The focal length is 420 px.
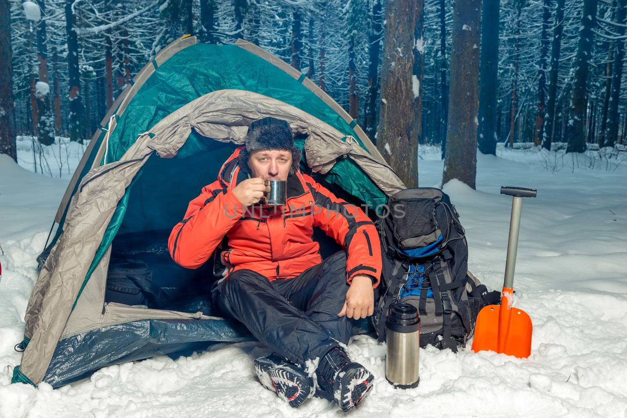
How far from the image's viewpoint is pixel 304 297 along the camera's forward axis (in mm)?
2172

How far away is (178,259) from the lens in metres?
2.10

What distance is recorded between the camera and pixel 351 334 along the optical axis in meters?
2.16

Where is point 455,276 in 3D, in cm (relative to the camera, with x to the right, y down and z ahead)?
(77, 37, 228)

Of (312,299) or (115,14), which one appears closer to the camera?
(312,299)

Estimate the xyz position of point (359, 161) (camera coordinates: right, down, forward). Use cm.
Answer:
(29, -30, 263)

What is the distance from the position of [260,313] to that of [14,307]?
1616 mm

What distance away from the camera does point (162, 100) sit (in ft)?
8.71

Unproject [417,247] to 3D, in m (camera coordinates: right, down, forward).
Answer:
(0.57, 0.21, 2.31)

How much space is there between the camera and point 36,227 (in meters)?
3.67

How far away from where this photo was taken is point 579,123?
10406 millimetres

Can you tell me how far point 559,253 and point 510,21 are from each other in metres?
17.7

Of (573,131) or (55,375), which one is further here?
(573,131)

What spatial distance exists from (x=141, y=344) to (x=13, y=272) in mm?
1458

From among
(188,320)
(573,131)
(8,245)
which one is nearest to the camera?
(188,320)

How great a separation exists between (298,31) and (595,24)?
1048 cm

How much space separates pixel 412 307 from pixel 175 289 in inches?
69.7

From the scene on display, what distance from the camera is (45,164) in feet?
32.0

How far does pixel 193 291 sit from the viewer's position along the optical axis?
9.53 feet

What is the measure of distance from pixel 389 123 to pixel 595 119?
30.2 meters

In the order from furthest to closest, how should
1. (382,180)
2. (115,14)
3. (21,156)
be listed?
1. (115,14)
2. (21,156)
3. (382,180)

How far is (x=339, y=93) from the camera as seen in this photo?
26953 millimetres

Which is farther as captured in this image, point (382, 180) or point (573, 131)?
point (573, 131)
